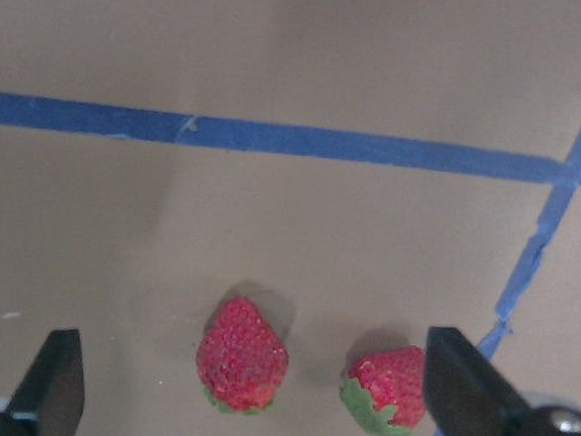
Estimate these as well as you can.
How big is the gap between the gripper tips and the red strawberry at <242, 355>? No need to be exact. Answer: The distance from the fingertips to the red strawberry at <242, 355> is 3 centimetres.
